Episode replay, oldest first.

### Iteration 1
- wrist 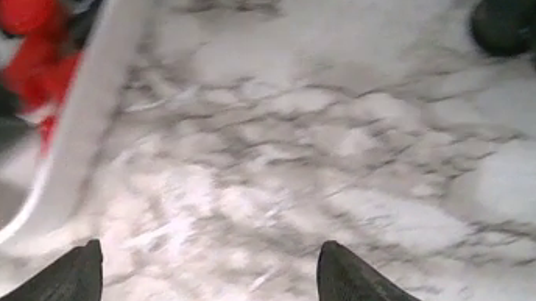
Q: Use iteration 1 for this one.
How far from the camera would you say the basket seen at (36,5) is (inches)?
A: 14.3 in or so.

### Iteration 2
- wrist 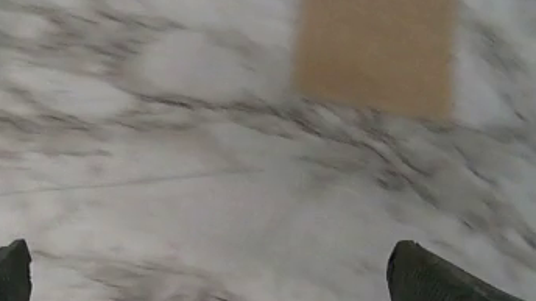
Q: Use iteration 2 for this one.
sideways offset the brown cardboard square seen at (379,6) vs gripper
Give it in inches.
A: I'd say 4.2 in right.
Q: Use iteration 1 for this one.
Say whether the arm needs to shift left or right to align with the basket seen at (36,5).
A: Easy: left.
